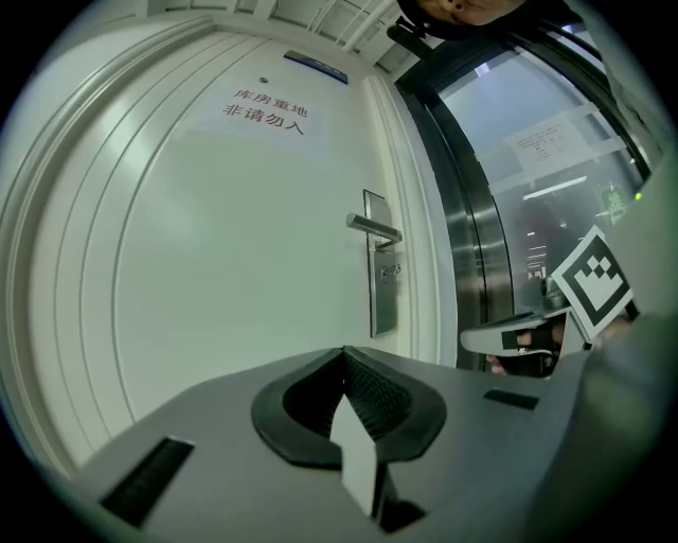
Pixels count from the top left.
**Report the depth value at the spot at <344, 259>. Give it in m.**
0.301 m

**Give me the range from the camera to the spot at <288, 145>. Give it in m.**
0.271 m

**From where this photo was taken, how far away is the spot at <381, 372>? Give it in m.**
0.070 m

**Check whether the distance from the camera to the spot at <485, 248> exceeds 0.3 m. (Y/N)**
Y

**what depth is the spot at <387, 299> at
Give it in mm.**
331 mm

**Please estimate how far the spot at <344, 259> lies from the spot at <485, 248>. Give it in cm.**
58.0 cm

